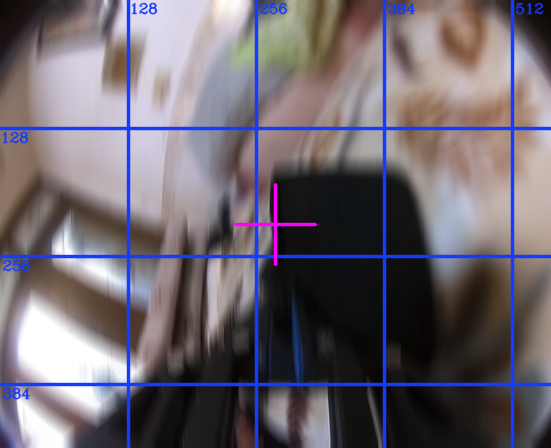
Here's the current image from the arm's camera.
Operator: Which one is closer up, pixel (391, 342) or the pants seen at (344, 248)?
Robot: pixel (391, 342)
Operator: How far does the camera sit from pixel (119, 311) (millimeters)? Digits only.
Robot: 1027
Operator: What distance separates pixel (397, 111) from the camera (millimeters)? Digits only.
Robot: 151
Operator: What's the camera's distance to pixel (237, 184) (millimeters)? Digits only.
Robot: 884
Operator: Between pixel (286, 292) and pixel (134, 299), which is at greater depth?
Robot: pixel (134, 299)
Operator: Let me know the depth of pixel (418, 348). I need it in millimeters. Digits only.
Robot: 93
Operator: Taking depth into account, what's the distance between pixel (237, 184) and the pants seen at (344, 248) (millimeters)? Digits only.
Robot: 827
